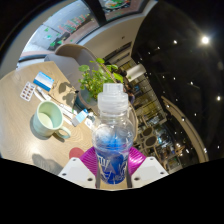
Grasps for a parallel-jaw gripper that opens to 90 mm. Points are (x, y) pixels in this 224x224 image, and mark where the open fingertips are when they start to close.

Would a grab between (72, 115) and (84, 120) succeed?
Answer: Yes

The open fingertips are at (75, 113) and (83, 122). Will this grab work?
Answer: Yes

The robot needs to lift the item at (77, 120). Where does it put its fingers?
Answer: [[76, 113], [82, 121]]

